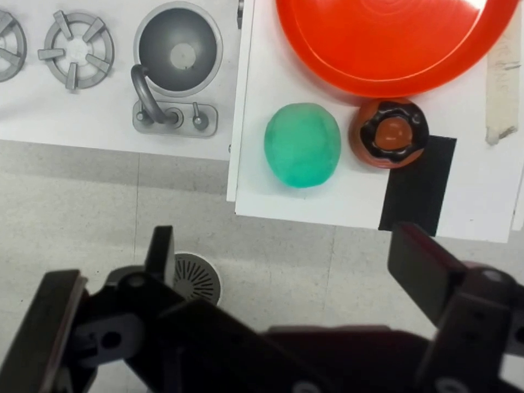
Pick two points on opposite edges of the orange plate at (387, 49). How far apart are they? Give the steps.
Physical size ≈ 14.9 cm
Edges: (293, 49), (490, 49)
Size in the image = 490 − 293 = 197 px
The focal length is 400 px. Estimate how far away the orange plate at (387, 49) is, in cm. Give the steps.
Depth = focal length × physical size ÷ size in the image = 400 × 14.9 ÷ 197 = 30.3 cm
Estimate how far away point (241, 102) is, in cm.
36.0
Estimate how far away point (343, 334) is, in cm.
9.6
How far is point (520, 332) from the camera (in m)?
0.11
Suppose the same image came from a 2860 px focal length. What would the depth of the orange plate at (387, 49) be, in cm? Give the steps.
Depth = focal length × physical size ÷ size in the image = 2860 × 14.9 ÷ 197 = 216.3 cm
